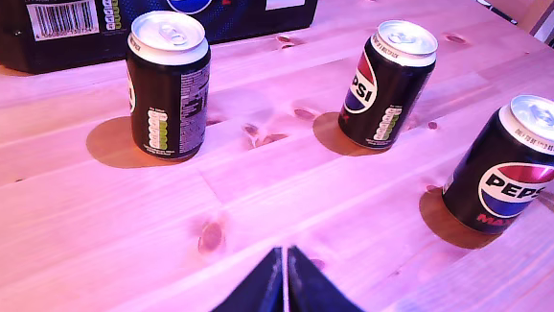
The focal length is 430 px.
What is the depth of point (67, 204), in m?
0.345
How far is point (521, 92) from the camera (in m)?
0.583
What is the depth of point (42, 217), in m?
0.334
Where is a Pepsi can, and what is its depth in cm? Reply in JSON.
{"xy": [169, 50], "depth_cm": 31.1}
